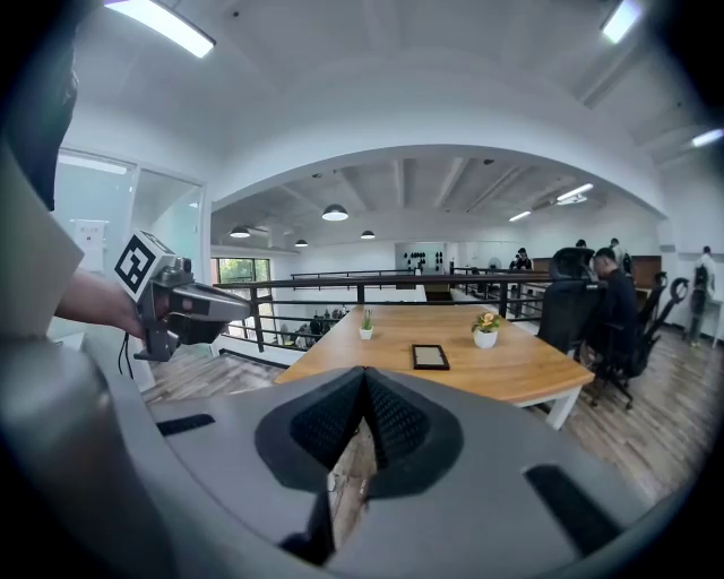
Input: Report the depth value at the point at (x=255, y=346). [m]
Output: ~1.97 m
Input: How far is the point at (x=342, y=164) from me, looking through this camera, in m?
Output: ~1.46 m
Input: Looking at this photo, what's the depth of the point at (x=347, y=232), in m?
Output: ~5.99 m
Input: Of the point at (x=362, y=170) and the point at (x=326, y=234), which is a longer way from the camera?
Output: The point at (x=326, y=234)
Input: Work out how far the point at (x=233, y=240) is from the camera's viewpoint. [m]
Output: ~4.14 m
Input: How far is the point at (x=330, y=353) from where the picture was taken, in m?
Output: ~0.60 m
